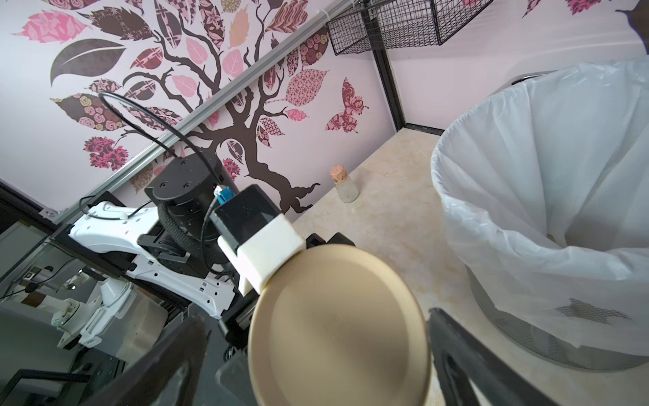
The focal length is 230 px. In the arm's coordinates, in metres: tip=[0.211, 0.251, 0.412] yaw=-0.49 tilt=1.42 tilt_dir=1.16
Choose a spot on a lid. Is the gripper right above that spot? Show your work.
Lid: at (339, 341)
Where the gripper would land: (325, 333)
Error right in the image: about 0.005 m
Error up in the image: about -0.002 m
Image right, in the arm's axes = (cos(yaw), sin(yaw)) = (cos(-0.49), sin(-0.49)) = (0.882, -0.471)
Image up, in the arm's axes = (-sin(yaw), cos(yaw)) = (0.471, 0.882)
Move = error right * image right + error up * image up = 0.005 * (0.882, -0.471) + (-0.002) * (0.471, 0.882) = (0.003, -0.004) m
New position = tip + move = (0.211, 0.251) + (0.003, -0.004) = (0.214, 0.247) m
Length of the move = sqrt(0.003^2 + (-0.004)^2) = 0.005 m
Lined up (within 0.02 m)? 0.005 < 0.02, so yes
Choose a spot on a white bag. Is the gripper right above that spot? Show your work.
White bag: at (539, 164)
Where the gripper would land: (325, 333)
Error right in the image: about 0.263 m
Error up in the image: about 0.253 m
Image right, in the arm's axes = (cos(yaw), sin(yaw)) = (cos(-0.49), sin(-0.49)) = (0.882, -0.471)
Image up, in the arm's axes = (-sin(yaw), cos(yaw)) = (0.471, 0.882)
Move = error right * image right + error up * image up = 0.263 * (0.882, -0.471) + 0.253 * (0.471, 0.882) = (0.351, 0.099) m
New position = tip + move = (0.211, 0.251) + (0.351, 0.099) = (0.562, 0.350) m
Length of the move = sqrt(0.351^2 + 0.099^2) = 0.365 m
Lined up (within 0.02 m)? 0.365 >= 0.02, so no
